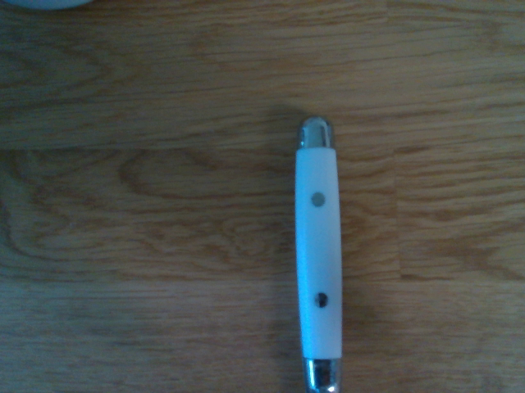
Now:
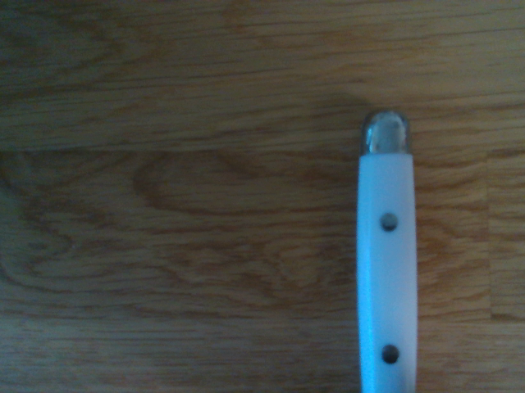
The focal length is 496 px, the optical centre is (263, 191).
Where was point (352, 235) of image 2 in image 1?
[291, 213]
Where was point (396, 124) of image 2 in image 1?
[322, 126]
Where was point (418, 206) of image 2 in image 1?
[342, 191]
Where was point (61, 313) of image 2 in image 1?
[59, 277]
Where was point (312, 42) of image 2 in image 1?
[260, 66]
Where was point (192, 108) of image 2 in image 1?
[166, 116]
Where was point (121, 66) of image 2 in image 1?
[111, 84]
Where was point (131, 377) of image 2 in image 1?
[115, 328]
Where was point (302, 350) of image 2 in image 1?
[252, 305]
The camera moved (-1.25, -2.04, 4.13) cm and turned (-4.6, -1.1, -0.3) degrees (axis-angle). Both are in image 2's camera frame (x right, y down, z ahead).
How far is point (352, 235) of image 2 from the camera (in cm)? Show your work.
Same point in image 1: (291, 213)
Lens distortion: small
Without the rotation = (291, 213) rotated by (4.6, 1.1, 0.3) degrees = (301, 173)
Shift in y = 173 − 235 = -62 px
Pixels from centre = 173 − 191 = -18 px
Depth = (focal length × move down − pixels from centre × move ahead) / shift = (496 × (-2.04) − (-18) × 4.13) / (-62) = (-1011.84 − (-74.34)) / (-62) = -937.5 / (-62) = 15.1 cm
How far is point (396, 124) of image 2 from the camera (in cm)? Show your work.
Same point in image 1: (322, 126)
Lens distortion: small
Without the rotation = (322, 126) rotated by (4.6, 1.1, 0.3) degrees = (333, 85)
Shift in x = 333 − 396 = -63 px
Pixels from centre = 333 − 263 = 70 px
Depth = (focal length × move right − pixels from centre × move ahead) / shift = (496 × (-1.25) − 70 × 4.13) / (-63) = (-620 − 289.1) / (-63) = -909.1 / (-63) = 14.4 cm
